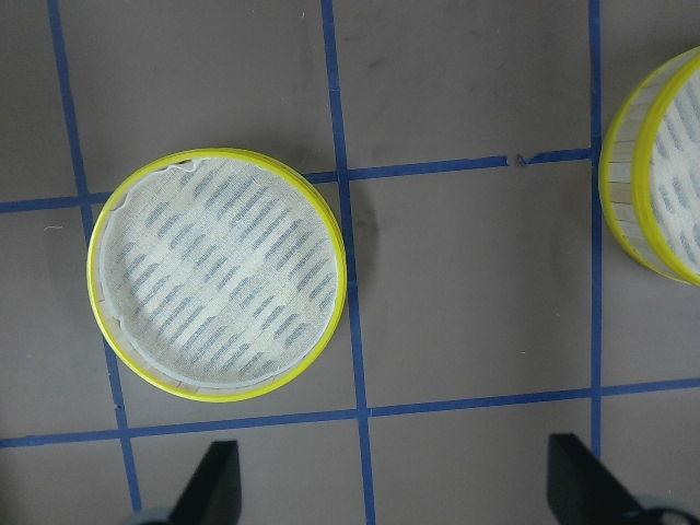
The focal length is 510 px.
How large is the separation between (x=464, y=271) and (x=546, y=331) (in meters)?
0.104

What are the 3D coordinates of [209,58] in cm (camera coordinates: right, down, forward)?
(-13.3, -18.1, 45.5)

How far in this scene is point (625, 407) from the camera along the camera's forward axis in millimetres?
519

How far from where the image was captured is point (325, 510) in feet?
1.758

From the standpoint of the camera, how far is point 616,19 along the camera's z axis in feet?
1.492

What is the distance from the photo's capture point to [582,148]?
1.559ft

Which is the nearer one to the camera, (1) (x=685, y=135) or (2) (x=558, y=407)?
(1) (x=685, y=135)

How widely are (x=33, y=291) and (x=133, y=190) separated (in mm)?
167

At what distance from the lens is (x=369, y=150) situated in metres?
0.471

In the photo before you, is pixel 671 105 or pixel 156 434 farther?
pixel 156 434

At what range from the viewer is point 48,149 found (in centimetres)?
46.7

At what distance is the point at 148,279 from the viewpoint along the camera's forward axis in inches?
18.13

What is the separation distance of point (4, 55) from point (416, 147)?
1.253 ft

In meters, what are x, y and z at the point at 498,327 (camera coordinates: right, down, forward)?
(0.141, 0.068, 0.503)

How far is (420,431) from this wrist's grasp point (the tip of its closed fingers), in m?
0.384

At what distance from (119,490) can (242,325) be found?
23.8 cm

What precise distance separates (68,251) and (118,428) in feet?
0.613

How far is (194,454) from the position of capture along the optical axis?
523 mm

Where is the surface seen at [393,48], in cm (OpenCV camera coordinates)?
(3.3, -19.0, 45.6)

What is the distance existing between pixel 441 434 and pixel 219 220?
31.0 centimetres

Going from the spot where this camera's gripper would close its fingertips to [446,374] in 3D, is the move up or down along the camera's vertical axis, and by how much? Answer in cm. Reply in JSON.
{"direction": "down", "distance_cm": 5.7}

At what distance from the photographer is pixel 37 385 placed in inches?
19.98

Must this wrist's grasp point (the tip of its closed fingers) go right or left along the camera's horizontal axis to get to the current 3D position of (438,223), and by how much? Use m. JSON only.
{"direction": "right", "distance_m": 0.067}

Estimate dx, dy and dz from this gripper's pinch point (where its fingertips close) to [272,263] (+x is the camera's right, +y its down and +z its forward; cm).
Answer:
(-8.7, -5.6, 30.3)

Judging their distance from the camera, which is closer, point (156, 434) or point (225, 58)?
point (225, 58)
